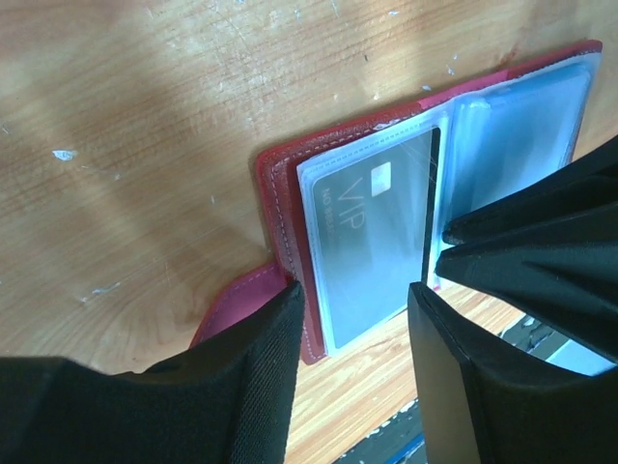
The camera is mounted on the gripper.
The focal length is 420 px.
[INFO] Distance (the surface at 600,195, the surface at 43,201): 168 millimeters.
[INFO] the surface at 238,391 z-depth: 76 millimeters.
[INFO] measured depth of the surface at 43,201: 102 millimeters.
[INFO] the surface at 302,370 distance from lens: 189 millimeters.
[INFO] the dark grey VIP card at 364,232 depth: 151 millimeters.
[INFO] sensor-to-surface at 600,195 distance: 138 millimeters.
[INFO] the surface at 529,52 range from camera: 154 millimeters.
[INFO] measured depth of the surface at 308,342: 172 millimeters.
